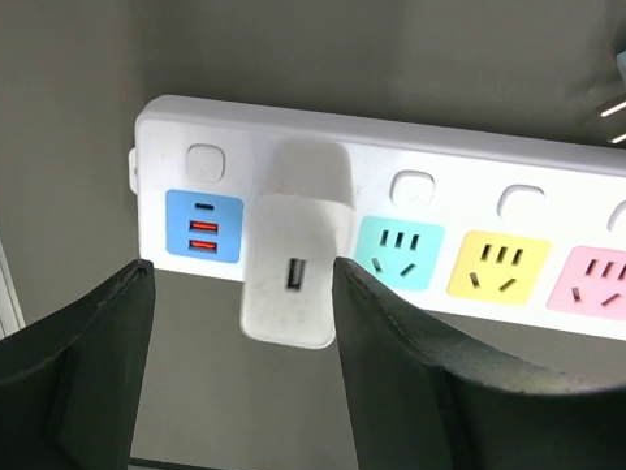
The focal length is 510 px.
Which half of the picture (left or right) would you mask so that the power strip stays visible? left
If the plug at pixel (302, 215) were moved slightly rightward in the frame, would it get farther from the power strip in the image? no
